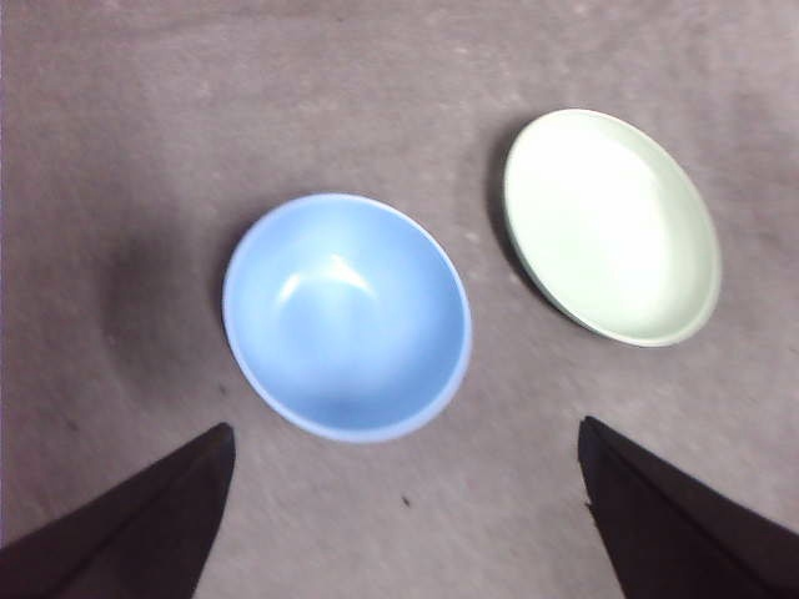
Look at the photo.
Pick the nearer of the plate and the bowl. the bowl
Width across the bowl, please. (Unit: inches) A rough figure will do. 5 inches
